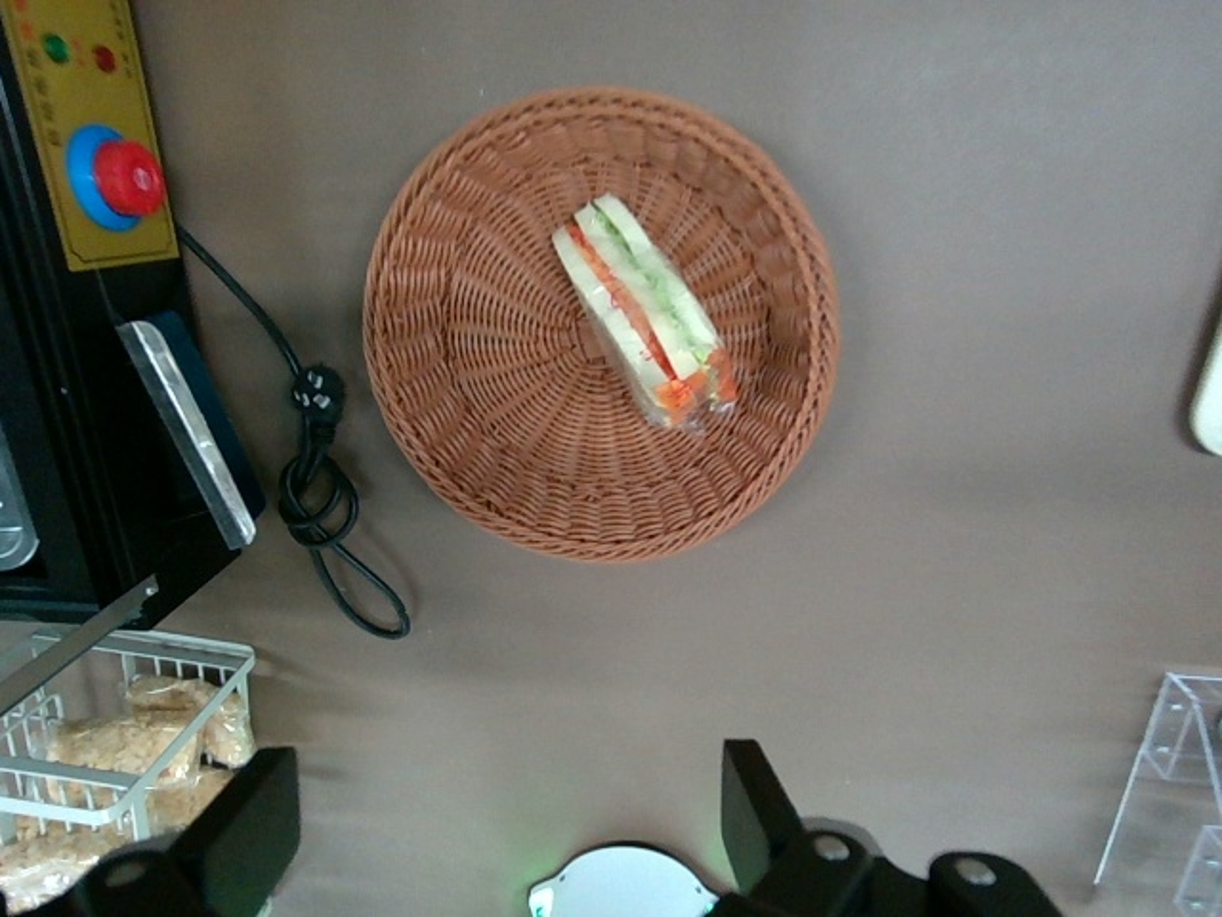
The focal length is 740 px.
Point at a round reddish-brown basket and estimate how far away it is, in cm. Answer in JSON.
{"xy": [478, 383], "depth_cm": 51.5}
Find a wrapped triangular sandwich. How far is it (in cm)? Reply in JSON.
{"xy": [646, 310], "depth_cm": 39.8}
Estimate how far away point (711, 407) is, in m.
0.479
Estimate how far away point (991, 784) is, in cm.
60.6
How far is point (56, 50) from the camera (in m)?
0.405
